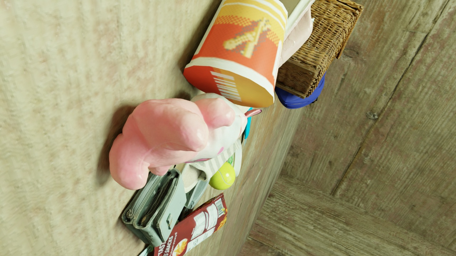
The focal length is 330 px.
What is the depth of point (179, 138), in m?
0.369
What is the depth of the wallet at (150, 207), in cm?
49.5
